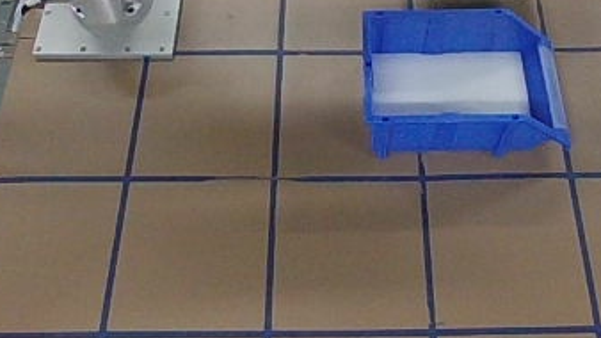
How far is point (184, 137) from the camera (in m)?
1.102
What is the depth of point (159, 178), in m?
1.066
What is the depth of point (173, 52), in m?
1.182
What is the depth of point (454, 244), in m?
1.007
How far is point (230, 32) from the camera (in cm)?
120.8
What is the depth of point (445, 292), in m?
0.973
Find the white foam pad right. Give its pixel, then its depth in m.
(459, 80), 1.113 m
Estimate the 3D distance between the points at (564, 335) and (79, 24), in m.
0.957
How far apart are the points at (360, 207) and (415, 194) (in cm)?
9.1
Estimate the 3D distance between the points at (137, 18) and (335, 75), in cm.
37.8
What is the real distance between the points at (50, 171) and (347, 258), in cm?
50.4
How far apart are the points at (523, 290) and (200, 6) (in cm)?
74.8
